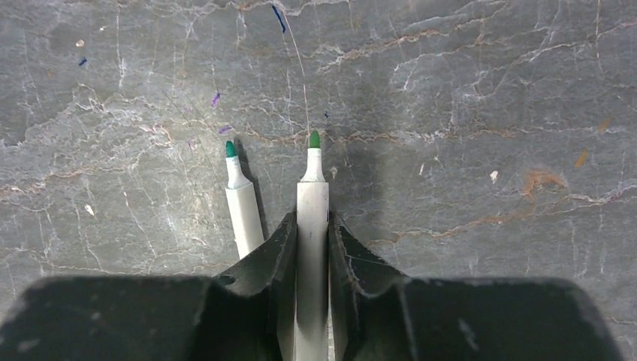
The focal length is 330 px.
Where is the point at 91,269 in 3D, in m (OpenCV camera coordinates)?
(-0.114, 0.045, 0.163)

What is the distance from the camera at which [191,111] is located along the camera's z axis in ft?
0.466

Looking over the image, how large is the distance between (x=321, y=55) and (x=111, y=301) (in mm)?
123

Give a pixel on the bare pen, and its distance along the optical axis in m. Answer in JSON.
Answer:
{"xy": [312, 188], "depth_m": 0.129}

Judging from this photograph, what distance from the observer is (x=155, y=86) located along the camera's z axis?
0.140 m

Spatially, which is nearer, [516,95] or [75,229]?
[516,95]

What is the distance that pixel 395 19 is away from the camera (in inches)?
5.15

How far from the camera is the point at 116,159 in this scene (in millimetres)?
148

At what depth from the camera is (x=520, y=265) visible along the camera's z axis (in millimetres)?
157

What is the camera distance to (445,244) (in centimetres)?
15.5

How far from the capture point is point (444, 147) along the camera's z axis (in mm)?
143

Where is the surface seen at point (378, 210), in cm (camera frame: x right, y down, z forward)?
(2.9, 1.4, 15.1)

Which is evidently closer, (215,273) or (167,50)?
(167,50)

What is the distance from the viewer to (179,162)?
0.485ft

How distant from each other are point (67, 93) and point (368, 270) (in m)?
0.149

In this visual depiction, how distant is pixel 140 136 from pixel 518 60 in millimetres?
166

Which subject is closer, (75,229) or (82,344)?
(82,344)

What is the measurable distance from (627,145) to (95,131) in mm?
236
